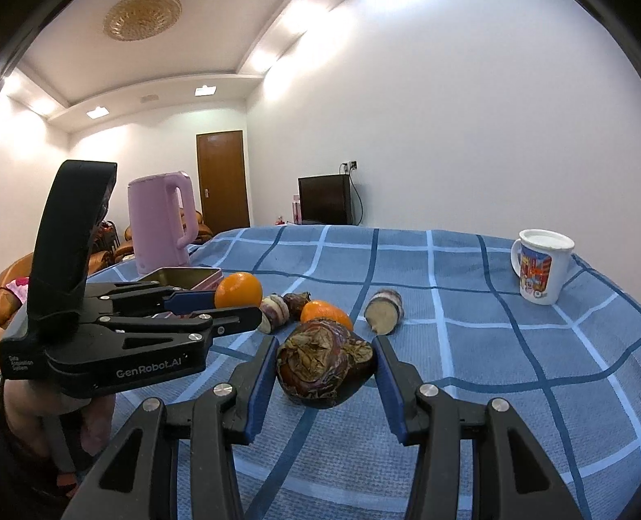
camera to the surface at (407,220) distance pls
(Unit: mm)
1606

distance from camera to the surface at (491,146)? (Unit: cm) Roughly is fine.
97

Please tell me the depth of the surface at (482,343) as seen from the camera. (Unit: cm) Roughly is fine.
21

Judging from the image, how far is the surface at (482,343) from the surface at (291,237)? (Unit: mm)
418

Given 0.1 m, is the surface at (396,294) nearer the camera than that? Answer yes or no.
no

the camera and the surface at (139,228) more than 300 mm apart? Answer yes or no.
yes

